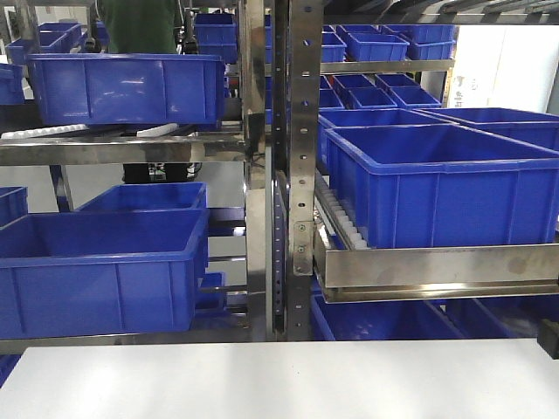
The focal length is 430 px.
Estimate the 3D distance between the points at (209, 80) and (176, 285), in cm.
54.8
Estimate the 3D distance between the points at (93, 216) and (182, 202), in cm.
44.8
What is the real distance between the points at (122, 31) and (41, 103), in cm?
157.4
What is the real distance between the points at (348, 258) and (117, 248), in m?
0.704
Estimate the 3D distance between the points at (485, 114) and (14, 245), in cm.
160.6
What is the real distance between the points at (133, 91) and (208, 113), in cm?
19.8
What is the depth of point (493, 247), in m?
0.758
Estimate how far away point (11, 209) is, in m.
1.394
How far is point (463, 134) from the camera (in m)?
1.077
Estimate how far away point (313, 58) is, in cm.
71.4
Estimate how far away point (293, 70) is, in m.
0.723
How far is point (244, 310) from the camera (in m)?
1.795
